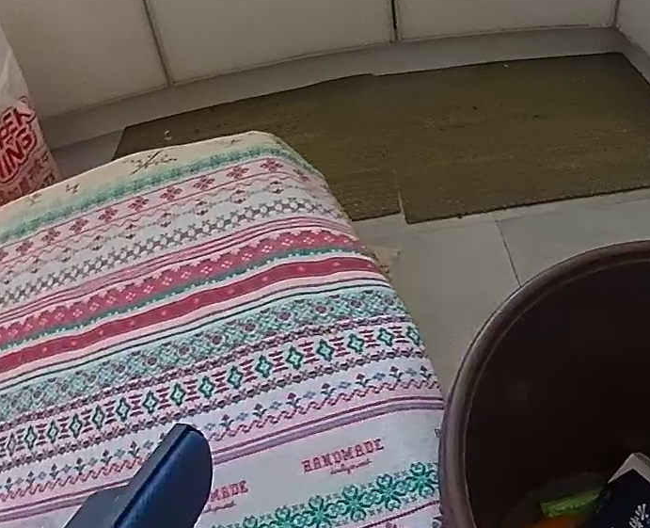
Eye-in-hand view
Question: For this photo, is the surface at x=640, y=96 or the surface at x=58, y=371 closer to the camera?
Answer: The surface at x=58, y=371 is the nearer one.

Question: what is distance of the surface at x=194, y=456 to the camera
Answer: 10.7 centimeters, roughly.

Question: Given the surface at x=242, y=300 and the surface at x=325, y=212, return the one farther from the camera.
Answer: The surface at x=325, y=212 lies farther out.

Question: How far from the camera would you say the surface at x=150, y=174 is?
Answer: Roughly 48.4 centimeters from the viewpoint.

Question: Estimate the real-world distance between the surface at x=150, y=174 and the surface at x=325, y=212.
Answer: That's roughly 16.6 centimeters.

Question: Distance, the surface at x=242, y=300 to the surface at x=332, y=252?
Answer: Roughly 6.9 centimeters in a straight line.

